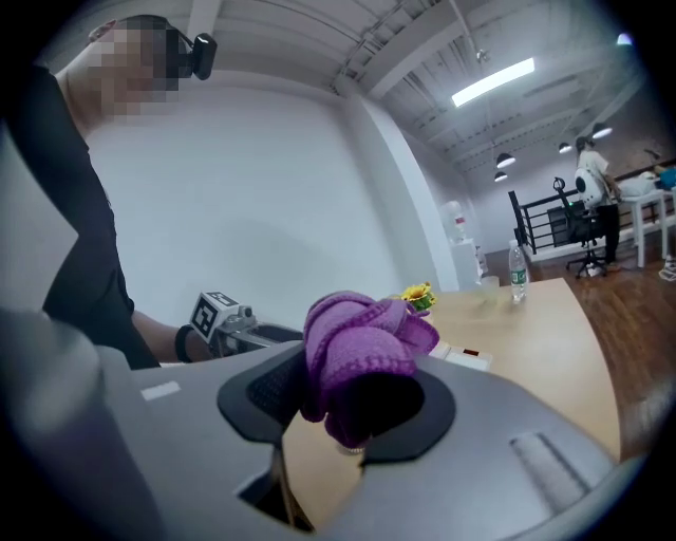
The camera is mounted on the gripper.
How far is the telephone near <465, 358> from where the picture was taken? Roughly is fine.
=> About 0.29 m from the camera.
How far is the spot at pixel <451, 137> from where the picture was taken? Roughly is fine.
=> About 2.80 m from the camera.
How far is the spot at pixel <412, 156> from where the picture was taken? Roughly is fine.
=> About 1.37 m from the camera.
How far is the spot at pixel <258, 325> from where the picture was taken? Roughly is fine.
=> About 0.27 m from the camera.
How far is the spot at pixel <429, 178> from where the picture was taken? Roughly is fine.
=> About 2.71 m from the camera.
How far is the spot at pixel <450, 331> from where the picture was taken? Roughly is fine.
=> About 0.49 m from the camera.
